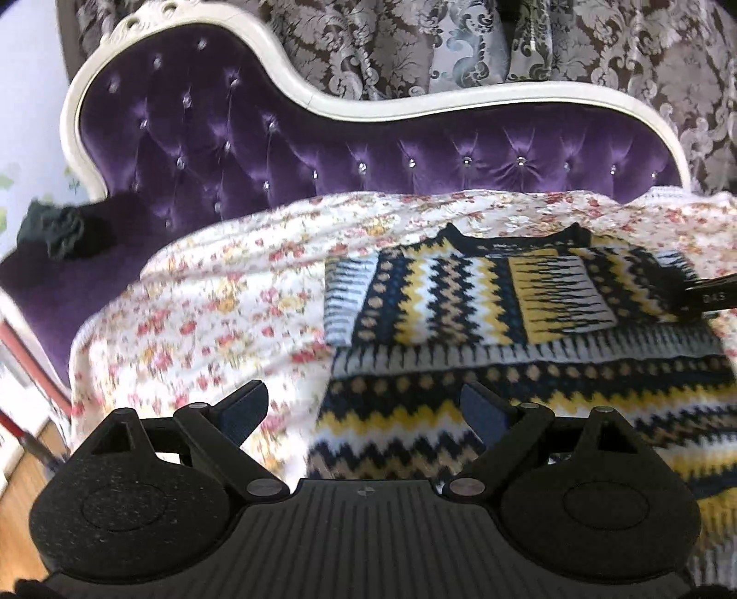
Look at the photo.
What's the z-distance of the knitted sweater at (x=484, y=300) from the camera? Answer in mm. I'd say 291 mm.
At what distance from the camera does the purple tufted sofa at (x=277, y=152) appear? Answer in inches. 22.6 in, roughly.
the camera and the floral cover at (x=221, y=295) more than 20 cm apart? Yep
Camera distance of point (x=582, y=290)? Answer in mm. 276 mm or so.
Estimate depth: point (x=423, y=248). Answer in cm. Its depth is about 39.5 cm.
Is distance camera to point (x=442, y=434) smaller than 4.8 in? Nope
